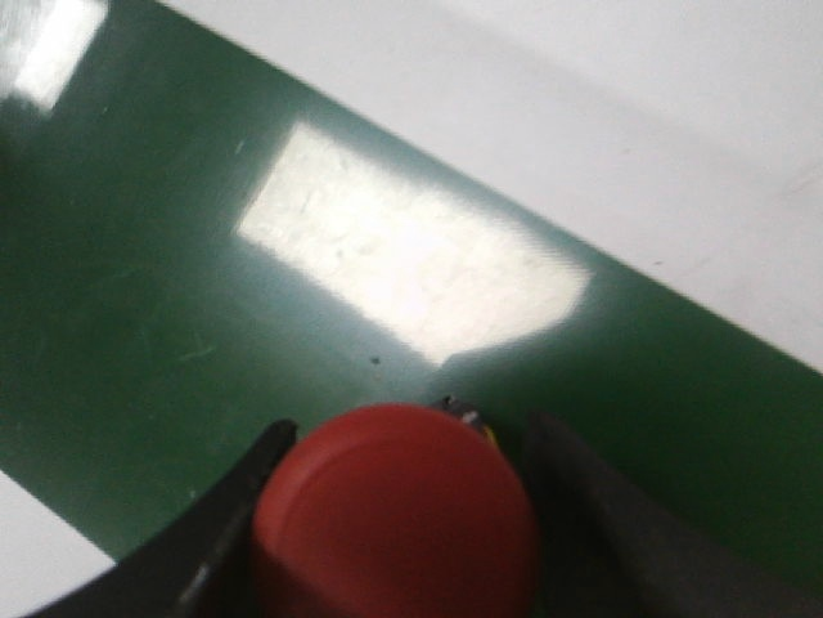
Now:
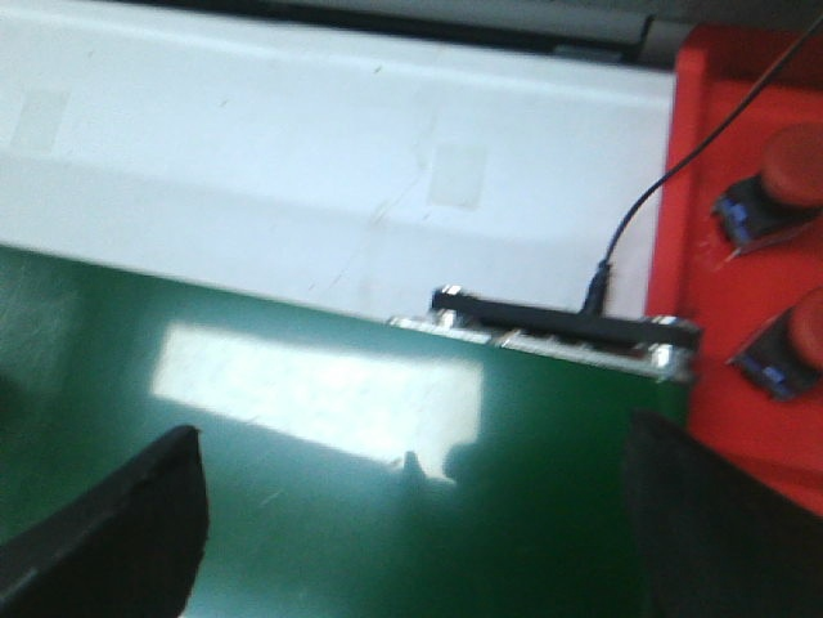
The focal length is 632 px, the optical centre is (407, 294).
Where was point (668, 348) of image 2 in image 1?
out of view
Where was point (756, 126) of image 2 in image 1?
out of view
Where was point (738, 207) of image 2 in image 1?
out of view
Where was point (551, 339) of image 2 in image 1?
out of view
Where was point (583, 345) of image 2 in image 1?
out of view
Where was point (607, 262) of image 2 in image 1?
out of view
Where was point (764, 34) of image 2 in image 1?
out of view
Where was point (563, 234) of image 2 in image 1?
out of view
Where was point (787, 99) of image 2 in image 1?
out of view
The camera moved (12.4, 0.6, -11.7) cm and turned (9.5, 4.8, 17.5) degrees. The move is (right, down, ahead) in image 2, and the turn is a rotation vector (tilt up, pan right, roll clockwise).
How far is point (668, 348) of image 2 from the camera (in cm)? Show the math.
Same point in image 1: out of view, so can't triangulate
Estimated depth ≈ 25.9 cm
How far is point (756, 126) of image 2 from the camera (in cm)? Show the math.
Same point in image 1: out of view, so can't triangulate
Estimated depth ≈ 35.2 cm
